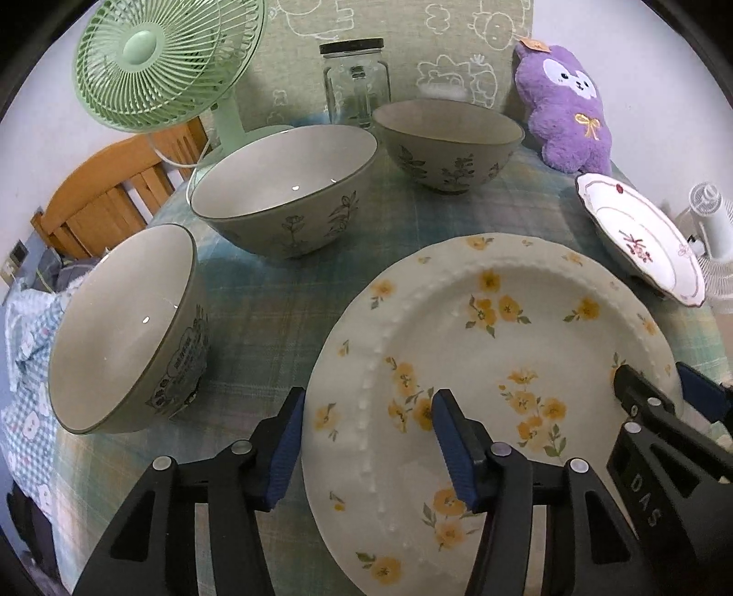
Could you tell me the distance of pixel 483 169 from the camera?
0.172m

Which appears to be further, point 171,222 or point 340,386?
point 171,222

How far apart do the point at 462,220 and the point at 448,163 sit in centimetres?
5.1

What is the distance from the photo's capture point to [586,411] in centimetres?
11.1

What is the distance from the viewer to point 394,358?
12.2cm

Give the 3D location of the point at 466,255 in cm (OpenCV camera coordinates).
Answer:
(5.1, -3.4, 14.0)

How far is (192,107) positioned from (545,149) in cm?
40.0

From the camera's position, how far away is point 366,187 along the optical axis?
155 millimetres

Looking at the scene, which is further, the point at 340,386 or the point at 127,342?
the point at 127,342

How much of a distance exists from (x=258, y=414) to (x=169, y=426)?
0.068 metres

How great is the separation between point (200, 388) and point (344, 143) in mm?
191

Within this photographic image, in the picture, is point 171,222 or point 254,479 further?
point 171,222

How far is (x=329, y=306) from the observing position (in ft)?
0.564

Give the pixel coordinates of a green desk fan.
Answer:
(155, 60)

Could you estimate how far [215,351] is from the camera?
0.529ft

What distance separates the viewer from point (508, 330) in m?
0.139

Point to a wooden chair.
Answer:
(114, 193)

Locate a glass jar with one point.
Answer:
[355, 77]

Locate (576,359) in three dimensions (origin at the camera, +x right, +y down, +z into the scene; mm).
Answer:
(115, 22, 125)

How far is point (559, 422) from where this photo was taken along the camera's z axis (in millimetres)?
113
